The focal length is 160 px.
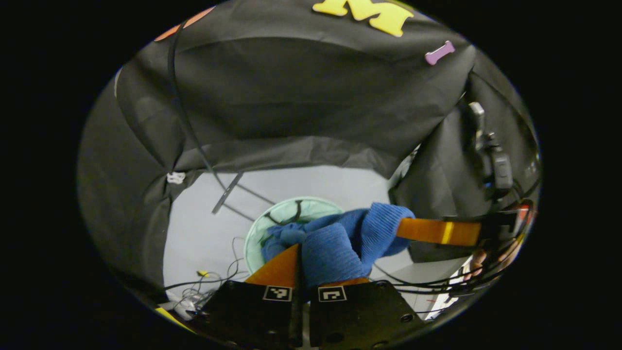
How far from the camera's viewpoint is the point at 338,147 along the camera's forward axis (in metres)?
0.71

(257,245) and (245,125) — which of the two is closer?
(257,245)

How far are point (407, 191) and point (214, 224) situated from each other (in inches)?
30.81

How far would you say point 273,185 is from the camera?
0.62m

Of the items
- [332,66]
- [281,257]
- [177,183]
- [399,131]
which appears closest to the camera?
[281,257]

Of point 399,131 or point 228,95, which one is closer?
point 228,95

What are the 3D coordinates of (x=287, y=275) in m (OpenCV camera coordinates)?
(-0.016, 0.074, 0.085)

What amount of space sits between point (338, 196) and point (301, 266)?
552mm

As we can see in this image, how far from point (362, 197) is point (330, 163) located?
0.23 meters

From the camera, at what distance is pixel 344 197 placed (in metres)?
0.64

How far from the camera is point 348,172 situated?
2.396 ft

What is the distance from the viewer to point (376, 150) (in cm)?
72.1

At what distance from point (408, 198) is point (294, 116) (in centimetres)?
60.6

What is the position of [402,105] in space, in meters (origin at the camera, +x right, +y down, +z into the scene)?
(0.379, -0.342, 0.492)

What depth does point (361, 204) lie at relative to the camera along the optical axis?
0.63 m

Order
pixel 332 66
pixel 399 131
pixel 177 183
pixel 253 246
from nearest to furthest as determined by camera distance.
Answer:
pixel 253 246, pixel 332 66, pixel 177 183, pixel 399 131

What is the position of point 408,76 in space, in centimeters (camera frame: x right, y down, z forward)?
(36.5, -43.1, 36.4)

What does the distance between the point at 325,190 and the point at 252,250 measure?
0.45m

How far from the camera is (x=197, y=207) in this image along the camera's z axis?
0.47 metres

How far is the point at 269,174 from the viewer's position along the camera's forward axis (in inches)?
25.63

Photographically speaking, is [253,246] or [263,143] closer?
[253,246]

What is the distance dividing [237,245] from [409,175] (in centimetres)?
75.3

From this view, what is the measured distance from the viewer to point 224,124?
0.50m
